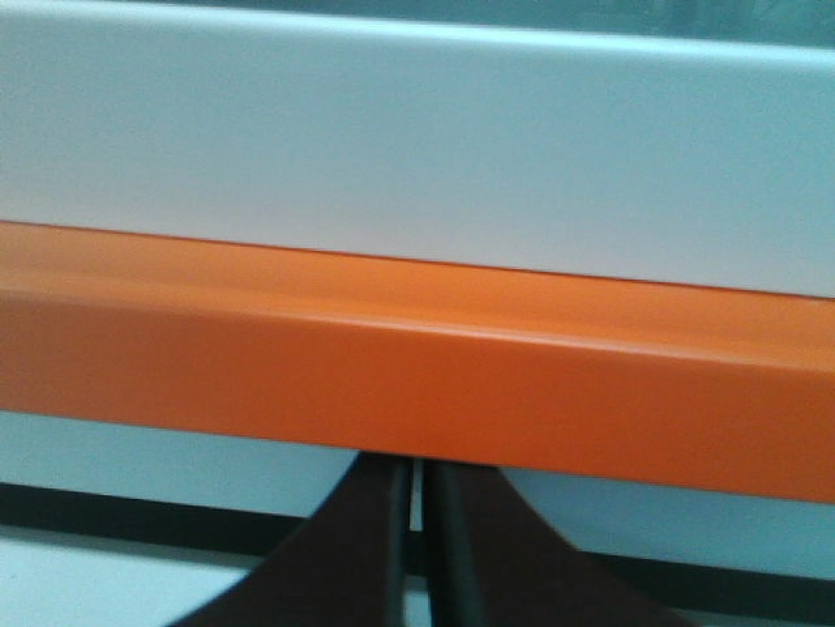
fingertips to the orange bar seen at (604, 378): 46 mm
